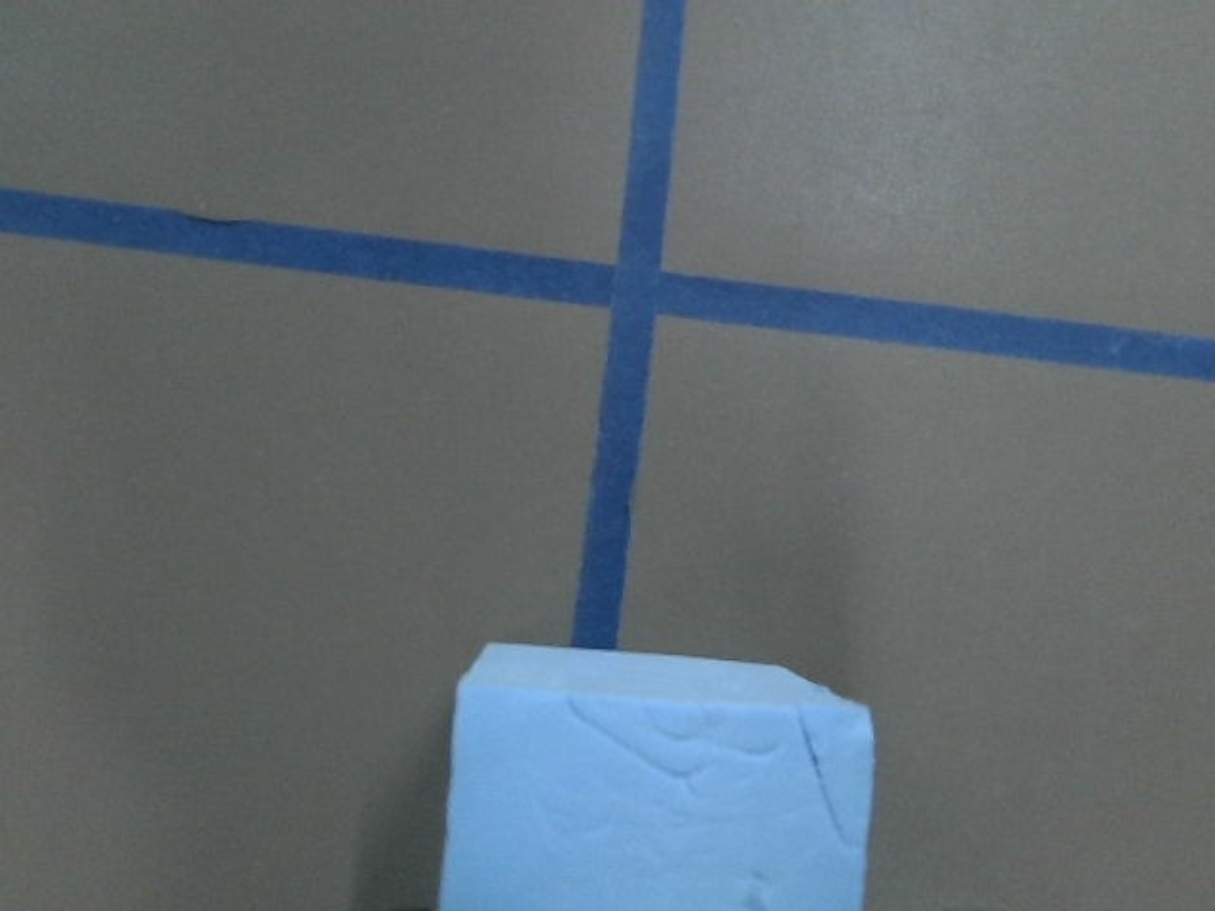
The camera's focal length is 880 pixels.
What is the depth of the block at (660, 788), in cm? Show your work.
Real size ≈ 6.0 cm
Endpoints: (451, 775), (870, 803)
Size in pixels = √((870 − 451)² + (803 − 775)²) = 420 px
Distance = focal length × real size ÷ size in pixels = 880 × 6.0 ÷ 420 = 12.6 cm
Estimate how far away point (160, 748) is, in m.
0.177
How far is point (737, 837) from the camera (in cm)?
12.5
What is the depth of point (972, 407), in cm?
19.1
